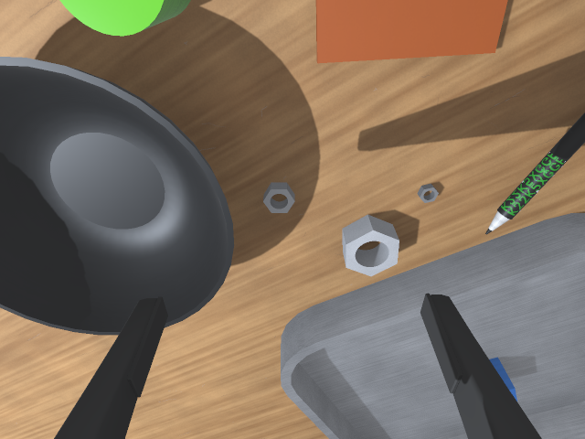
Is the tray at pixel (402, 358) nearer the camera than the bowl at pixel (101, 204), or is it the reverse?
bowl
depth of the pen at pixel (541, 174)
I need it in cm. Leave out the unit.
20.4
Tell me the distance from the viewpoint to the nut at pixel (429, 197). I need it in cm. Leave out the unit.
21.9
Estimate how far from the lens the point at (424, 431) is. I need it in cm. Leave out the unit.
37.8
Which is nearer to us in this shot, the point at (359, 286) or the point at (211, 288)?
point at (211, 288)
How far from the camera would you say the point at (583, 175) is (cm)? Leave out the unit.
21.5
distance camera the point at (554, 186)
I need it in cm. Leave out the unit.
21.9
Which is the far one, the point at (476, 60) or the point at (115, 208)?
point at (115, 208)
